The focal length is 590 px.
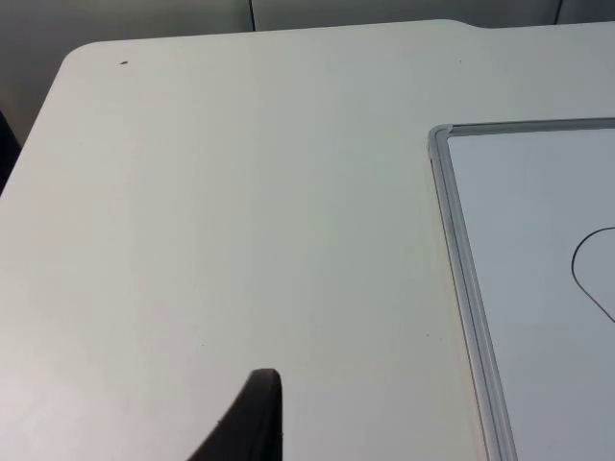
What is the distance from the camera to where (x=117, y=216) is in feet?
1.783

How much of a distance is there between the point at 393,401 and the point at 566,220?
22.3 centimetres

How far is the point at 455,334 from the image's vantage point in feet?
1.429

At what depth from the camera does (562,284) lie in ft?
1.491

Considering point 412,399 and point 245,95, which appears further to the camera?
point 245,95

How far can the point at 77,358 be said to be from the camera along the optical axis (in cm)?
44.3

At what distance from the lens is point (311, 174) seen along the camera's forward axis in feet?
1.853

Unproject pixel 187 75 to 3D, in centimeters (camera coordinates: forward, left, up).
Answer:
(69.4, 14.4, 19.4)

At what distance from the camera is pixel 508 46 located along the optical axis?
692mm

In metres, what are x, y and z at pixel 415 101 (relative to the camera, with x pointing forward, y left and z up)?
(0.632, -0.112, 0.149)

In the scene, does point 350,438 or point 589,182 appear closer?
point 350,438

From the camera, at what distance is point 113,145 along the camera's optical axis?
2.016 feet

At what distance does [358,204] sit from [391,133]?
10.6cm

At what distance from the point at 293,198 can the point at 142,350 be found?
192 mm

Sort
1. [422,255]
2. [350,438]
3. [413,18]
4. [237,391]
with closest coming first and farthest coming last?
[350,438]
[237,391]
[422,255]
[413,18]

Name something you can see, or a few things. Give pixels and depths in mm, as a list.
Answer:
- circle [585, 279]: 456 mm

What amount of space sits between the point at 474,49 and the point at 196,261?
1.386ft

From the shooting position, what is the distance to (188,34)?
81.6 centimetres
